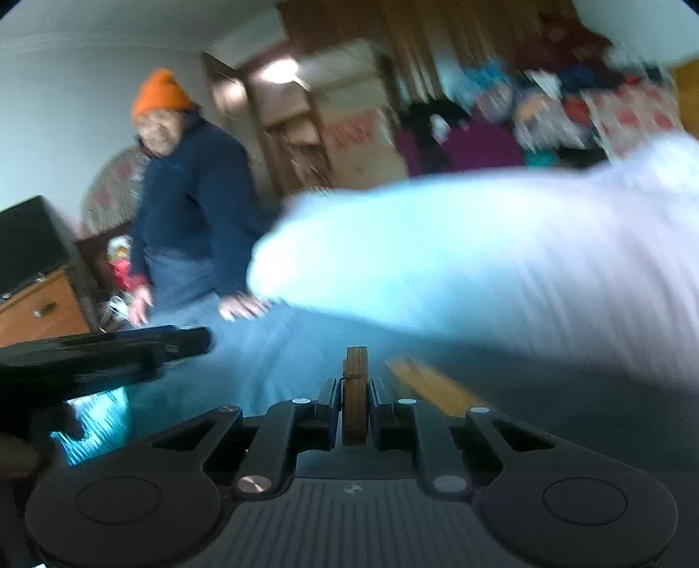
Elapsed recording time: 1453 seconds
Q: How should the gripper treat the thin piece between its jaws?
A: Hold it with a gentle but steady squeeze so that it neither slips nor snaps.
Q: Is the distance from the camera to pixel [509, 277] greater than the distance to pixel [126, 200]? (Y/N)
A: N
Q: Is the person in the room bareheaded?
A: No, the person is wearing an orange knit hat.
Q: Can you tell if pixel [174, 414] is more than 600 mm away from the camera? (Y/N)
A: N
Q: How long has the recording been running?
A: The recording has been running for 1453 seconds.
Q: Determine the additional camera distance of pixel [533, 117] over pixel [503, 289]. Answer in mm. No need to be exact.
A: 933 mm
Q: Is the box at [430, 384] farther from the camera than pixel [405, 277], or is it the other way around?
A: pixel [405, 277]
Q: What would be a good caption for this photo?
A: A gripper holds a slim wooden piece while a person leans over a bed in a cluttered bedroom.
